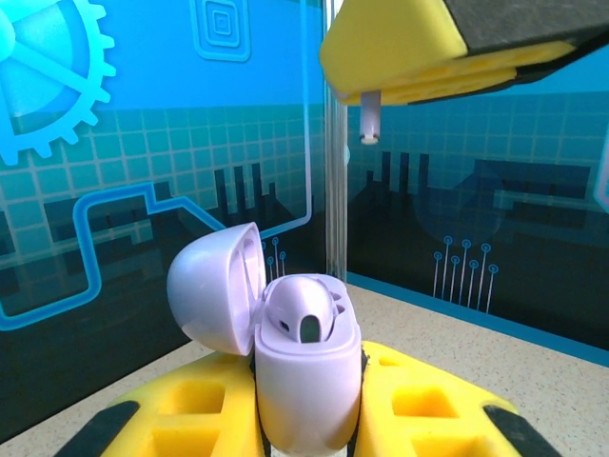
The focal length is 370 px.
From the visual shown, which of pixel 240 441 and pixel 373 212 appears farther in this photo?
pixel 373 212

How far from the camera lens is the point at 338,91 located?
10.9 cm

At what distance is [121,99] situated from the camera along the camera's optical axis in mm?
518

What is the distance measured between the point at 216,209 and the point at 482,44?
61.9cm

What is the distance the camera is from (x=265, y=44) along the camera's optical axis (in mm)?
687

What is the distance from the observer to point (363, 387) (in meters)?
0.071

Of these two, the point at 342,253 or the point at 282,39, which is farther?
the point at 342,253

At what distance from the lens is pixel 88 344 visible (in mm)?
538

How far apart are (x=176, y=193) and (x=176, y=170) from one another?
0.037m

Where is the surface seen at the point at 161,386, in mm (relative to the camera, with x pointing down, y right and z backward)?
(30, -27, -69)

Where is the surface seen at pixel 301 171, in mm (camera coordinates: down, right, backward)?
(-124, -7, -823)

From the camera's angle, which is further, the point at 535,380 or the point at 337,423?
the point at 535,380

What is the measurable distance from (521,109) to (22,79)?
2.364ft

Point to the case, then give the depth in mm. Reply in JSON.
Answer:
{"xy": [304, 366], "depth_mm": 62}

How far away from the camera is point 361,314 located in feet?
2.422

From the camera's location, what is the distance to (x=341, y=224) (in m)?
0.908

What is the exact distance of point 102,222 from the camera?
526 mm

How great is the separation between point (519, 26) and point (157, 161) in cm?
56.7
